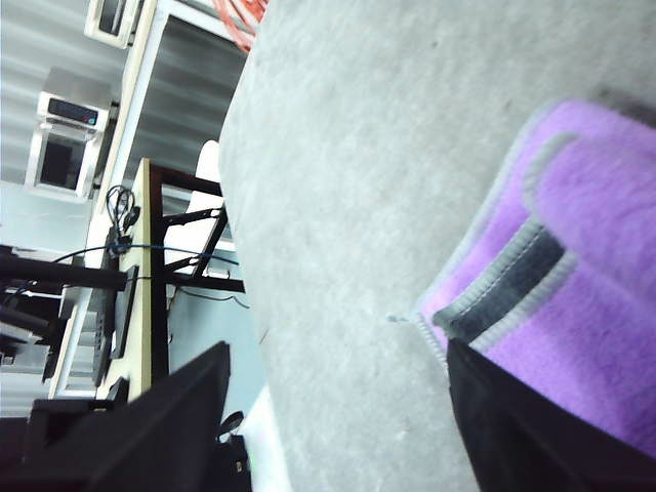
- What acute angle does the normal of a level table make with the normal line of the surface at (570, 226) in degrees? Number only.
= 29
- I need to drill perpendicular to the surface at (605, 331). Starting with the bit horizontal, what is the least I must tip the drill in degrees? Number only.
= 77
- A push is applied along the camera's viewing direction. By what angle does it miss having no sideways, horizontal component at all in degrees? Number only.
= 60
